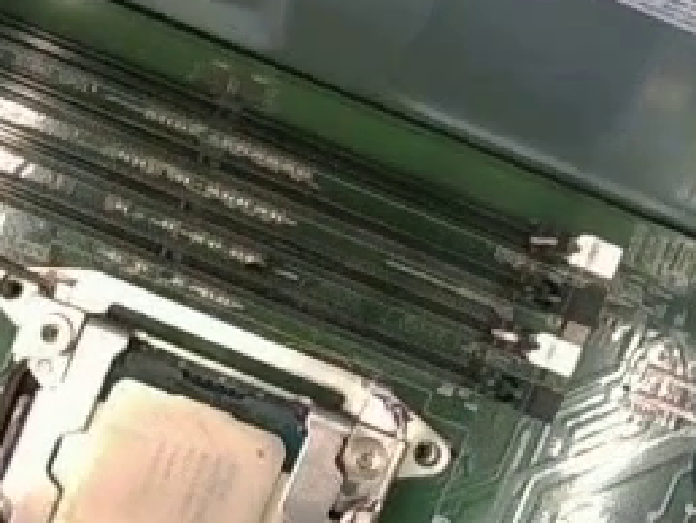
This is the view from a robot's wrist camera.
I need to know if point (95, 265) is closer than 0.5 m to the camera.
Yes.
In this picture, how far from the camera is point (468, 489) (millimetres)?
228
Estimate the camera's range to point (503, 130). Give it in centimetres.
21.2
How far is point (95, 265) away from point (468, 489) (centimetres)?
9.2
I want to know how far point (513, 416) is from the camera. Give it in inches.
9.0
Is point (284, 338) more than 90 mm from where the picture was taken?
Yes.
